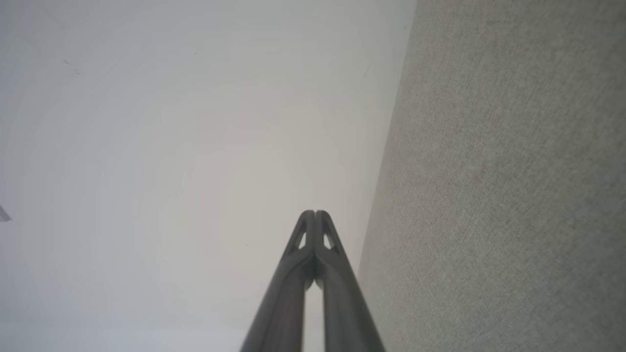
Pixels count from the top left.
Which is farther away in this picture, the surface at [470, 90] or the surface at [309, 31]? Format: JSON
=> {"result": "surface at [309, 31]"}
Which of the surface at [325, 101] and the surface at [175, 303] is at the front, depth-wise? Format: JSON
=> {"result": "surface at [325, 101]"}
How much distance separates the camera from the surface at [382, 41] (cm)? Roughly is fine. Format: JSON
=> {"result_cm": 47}
